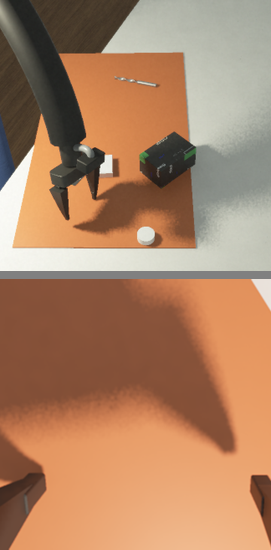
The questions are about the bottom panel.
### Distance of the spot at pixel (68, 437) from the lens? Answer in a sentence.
It's 13.8 centimetres away.

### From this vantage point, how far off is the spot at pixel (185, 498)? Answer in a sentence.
The depth is 14.2 centimetres.

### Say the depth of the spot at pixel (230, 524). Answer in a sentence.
The camera is 14.4 centimetres from the spot at pixel (230, 524).

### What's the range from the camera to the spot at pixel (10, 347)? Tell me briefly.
13.6 centimetres or so.

